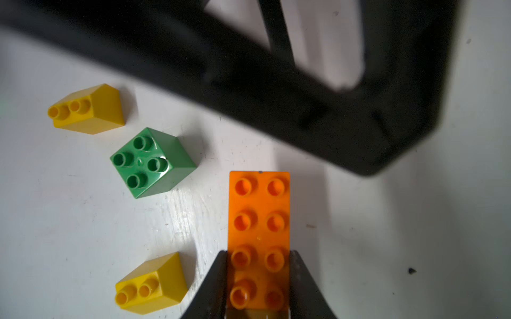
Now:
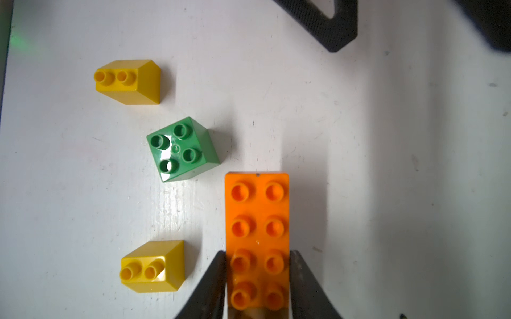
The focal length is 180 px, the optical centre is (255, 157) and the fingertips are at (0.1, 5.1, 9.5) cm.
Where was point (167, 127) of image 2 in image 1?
[127, 143]
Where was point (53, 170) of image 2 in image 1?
[36, 216]
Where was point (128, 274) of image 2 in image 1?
[123, 298]
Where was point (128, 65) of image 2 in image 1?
[81, 94]
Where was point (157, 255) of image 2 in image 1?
[150, 272]
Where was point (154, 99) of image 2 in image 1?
[118, 121]
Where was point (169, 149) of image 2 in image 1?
[134, 164]
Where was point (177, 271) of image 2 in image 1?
[177, 284]
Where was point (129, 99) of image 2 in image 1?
[92, 127]
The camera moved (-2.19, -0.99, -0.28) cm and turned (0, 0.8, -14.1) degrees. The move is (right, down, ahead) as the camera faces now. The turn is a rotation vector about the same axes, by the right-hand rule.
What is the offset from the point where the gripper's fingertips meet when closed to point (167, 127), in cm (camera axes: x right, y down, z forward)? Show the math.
Same point in image 1: (127, 143)
Lens distortion: small
Corrected for the turn = (127, 143) rotated by (0, -0.8, 14.1) degrees = (131, 111)
Parallax in x = 131 - 167 = -36 px
Pixels from centre = 131 - 255 = -124 px
Depth = (focal length * move right - pixels from centre * move ahead) / parallax = (180 * (-2.19) - (-124) * (-0.28)) / (-36) = (-394.2 - 34.72) / (-36) = -428.92 / (-36) = 11.9 cm
Right of the camera = (x - centre x) * depth / focal length = (167 - 255) * 11.9 / 180 = -5.8 cm
Down from the camera = (y - centre y) * depth / focal length = (127 - 157) * 11.9 / 180 = -2.0 cm
Offset = (right, down, depth) - fingertips = (-5.8, -2.0, 11.9) - (0.1, 5.1, 9.5) = (-5.9, -7.1, 2.4) cm
Between the fingers? no
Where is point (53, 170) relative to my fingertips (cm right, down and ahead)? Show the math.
Same point in image 1: (36, 216)
Lens distortion: small
Corrected for the turn = (36, 216) rotated by (0, -0.8, 14.1) degrees = (22, 161)
Parallax in x = 22 - 53 = -31 px
Pixels from centre = 22 - 255 = -233 px
Depth = (focal length * move right - pixels from centre * move ahead) / parallax = (180 * (-2.19) - (-233) * (-0.28)) / (-31) = (-394.2 - 65.24) / (-31) = -459.44 / (-31) = 14.8 cm
Right of the camera ~ -16.8 cm
Down from the camera ~ 1.0 cm
Offset = (right, down, depth) - fingertips = (-16.8, 1.0, 14.8) - (0.1, 5.1, 9.5) = (-16.9, -4.1, 5.3) cm
Between the fingers? no
